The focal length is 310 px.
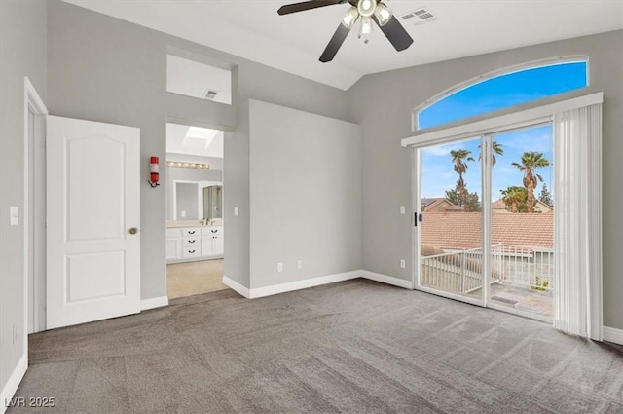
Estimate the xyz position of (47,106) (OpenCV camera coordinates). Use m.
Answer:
(-2.78, -1.06, 3.24)

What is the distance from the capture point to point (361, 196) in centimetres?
544

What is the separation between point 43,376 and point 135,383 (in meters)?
0.73

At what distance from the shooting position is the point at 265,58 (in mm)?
4551

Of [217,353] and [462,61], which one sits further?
[462,61]

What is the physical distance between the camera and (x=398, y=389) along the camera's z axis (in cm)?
215

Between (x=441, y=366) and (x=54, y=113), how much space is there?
447 centimetres

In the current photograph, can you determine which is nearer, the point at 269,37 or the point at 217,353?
the point at 217,353

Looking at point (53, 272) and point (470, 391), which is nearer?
point (470, 391)

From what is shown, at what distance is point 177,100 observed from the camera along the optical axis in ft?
13.1

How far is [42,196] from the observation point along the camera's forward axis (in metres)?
3.13

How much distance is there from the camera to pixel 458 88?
4156 millimetres

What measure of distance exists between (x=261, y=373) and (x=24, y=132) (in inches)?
103

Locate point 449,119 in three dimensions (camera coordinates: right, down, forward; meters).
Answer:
(1.90, -1.21, 4.25)

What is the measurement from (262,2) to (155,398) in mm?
3838

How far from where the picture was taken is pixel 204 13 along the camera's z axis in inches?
147

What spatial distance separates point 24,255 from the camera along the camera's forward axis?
7.95ft

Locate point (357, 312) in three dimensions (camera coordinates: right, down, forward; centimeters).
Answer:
(56, 127, 370)

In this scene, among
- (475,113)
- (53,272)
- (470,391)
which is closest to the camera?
(470,391)

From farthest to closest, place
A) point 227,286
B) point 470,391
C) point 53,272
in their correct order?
point 227,286 → point 53,272 → point 470,391

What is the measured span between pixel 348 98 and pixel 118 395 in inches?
204

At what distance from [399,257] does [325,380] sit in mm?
2905

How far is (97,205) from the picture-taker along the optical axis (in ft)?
11.1
